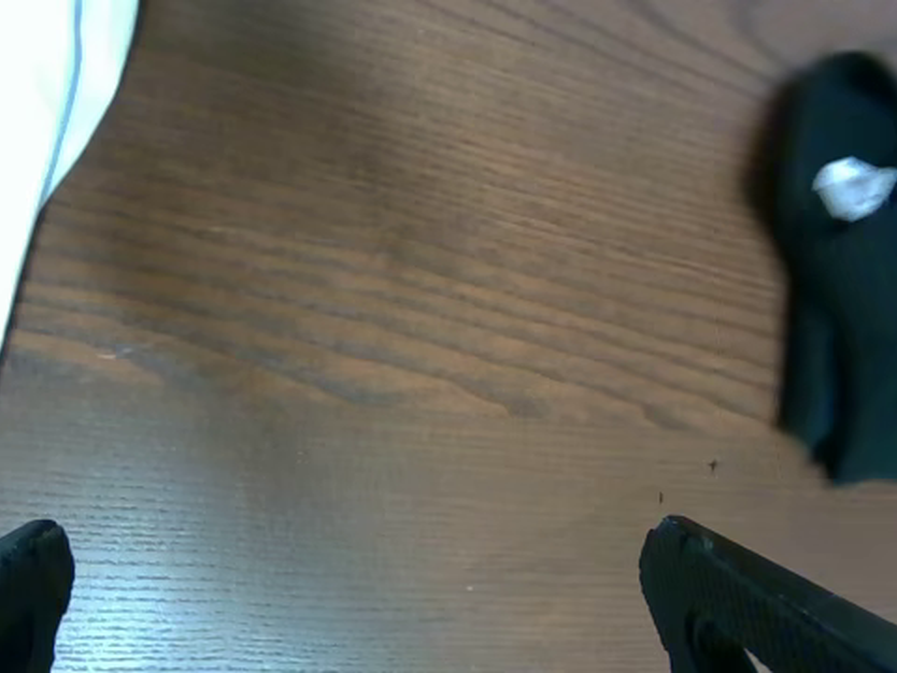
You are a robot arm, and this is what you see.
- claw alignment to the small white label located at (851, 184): Right: 27.9 centimeters, up: 0.0 centimeters.
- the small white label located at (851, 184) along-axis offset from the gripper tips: 27.5 centimeters.
